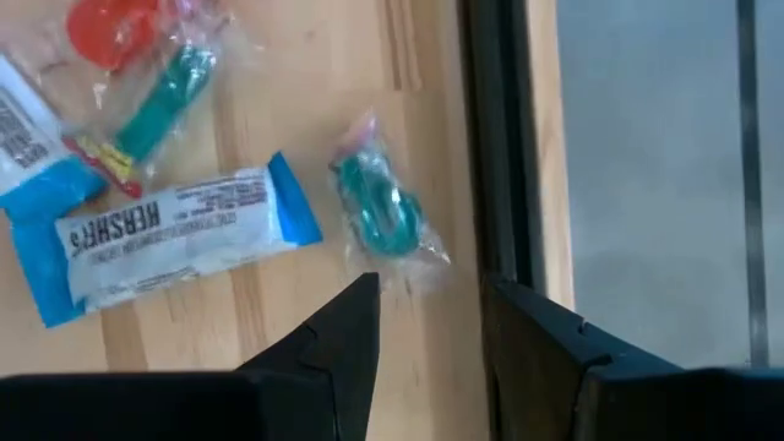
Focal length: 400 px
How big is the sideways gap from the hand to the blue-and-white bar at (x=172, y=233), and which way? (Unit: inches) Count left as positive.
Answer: 3.2
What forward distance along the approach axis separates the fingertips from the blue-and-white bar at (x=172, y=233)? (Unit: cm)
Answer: 1.8
